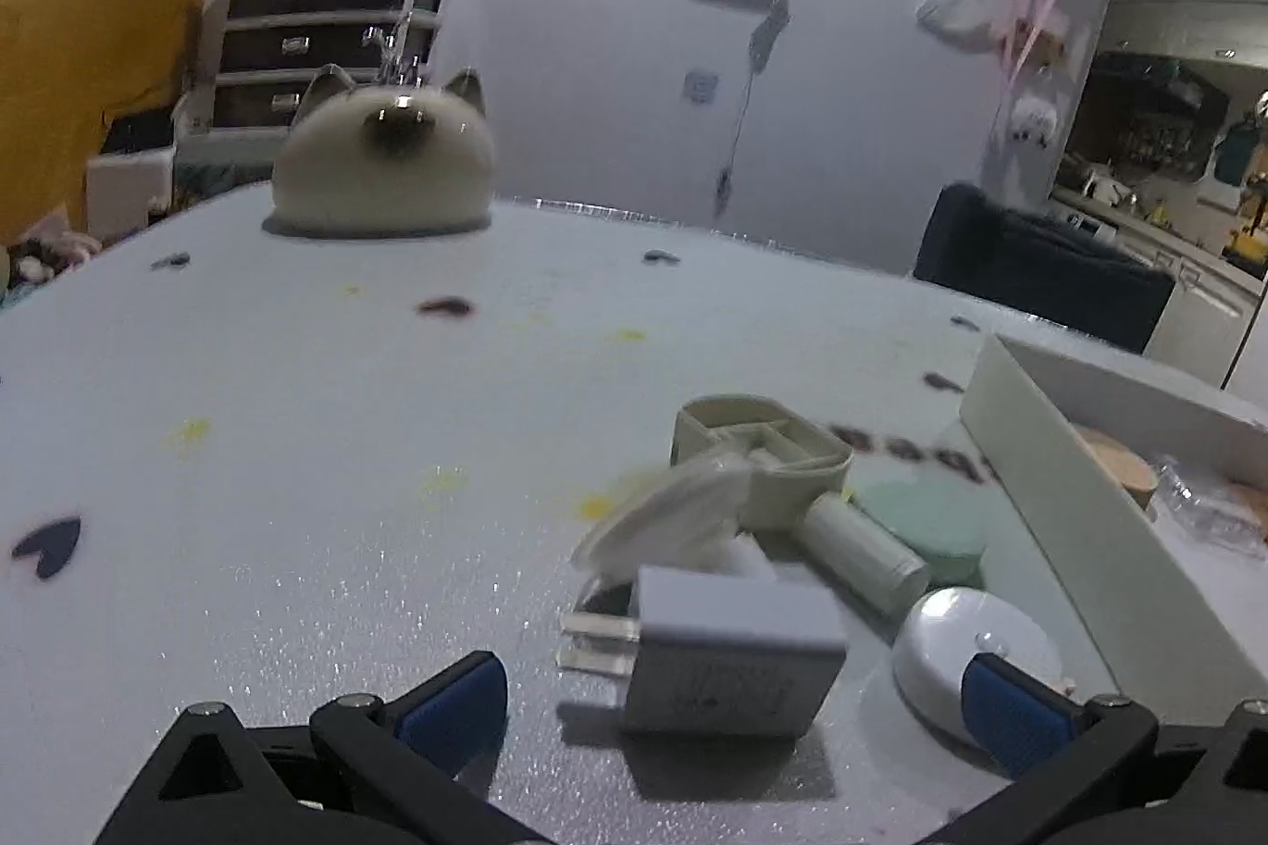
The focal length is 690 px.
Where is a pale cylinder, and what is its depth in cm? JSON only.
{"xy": [861, 555], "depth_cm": 20.9}
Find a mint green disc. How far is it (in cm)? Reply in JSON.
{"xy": [927, 520], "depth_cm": 23.7}
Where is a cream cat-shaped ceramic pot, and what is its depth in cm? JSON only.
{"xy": [380, 167], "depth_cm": 38.1}
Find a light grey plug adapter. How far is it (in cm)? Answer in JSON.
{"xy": [733, 662], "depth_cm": 14.4}
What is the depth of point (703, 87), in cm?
101.1
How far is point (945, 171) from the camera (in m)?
1.093
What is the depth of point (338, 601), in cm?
16.2
